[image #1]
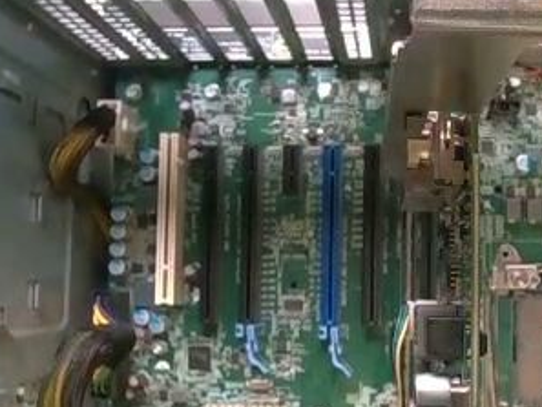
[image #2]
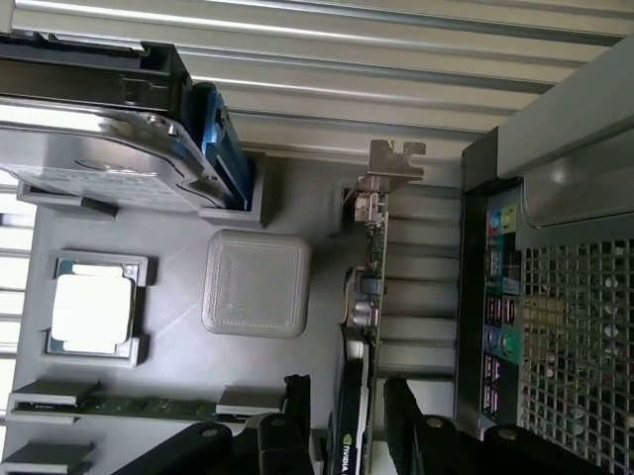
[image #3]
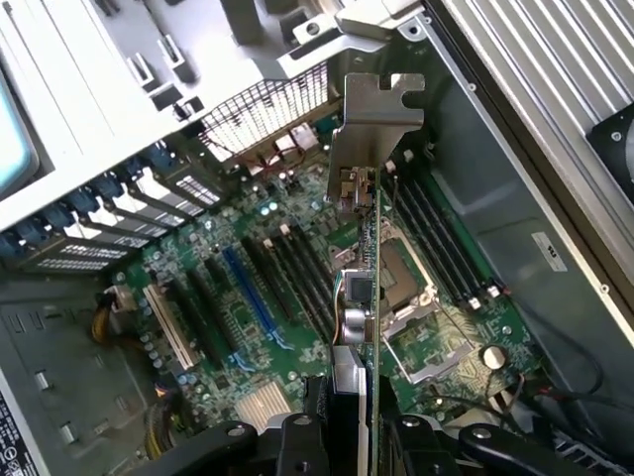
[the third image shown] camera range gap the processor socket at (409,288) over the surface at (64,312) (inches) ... 2
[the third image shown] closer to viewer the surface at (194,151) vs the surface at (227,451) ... surface at (227,451)
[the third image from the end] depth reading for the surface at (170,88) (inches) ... 15
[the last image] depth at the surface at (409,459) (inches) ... 3
